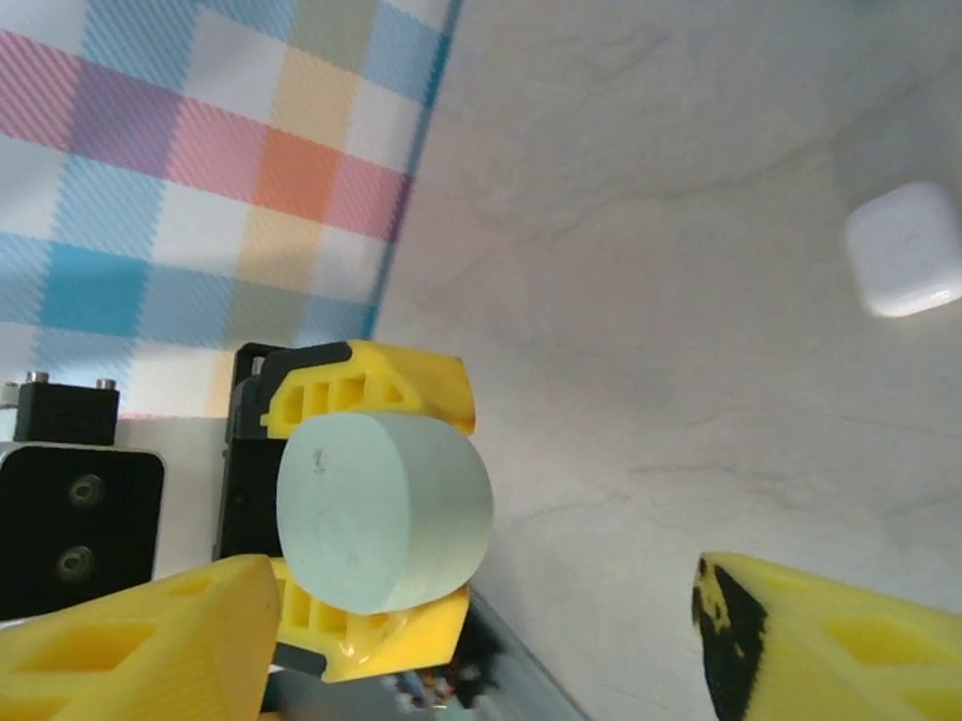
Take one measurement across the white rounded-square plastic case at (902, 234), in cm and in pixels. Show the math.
True size ≈ 5.9 cm
Edge pixels: (890, 191), (925, 310)
Apparent size = √((925 - 890)² + (310 - 191)²) = 124 px
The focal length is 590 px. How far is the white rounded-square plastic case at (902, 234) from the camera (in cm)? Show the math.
Depth = focal length × true size / apparent size = 590 × 5.9 / 124 = 28.1 cm
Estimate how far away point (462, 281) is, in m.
0.59
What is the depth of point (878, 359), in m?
0.29
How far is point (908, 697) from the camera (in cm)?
5.5
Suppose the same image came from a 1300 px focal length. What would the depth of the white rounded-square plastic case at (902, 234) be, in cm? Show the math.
Depth = focal length × true size / apparent size = 1300 × 5.9 / 124 = 61.9 cm
